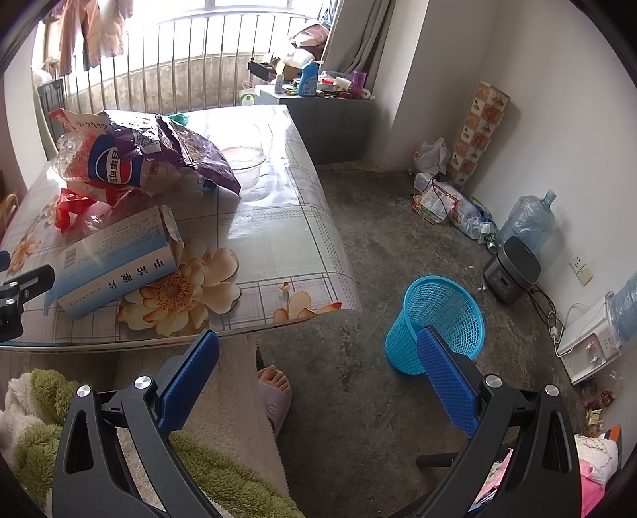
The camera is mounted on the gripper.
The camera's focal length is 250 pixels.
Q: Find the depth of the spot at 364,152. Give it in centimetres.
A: 145.6 centimetres
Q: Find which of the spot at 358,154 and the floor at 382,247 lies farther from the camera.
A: the spot at 358,154
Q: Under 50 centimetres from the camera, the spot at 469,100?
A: no
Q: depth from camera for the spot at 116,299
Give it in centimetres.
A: 17.1 centimetres
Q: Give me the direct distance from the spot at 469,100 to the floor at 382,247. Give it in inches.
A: 49.1 inches
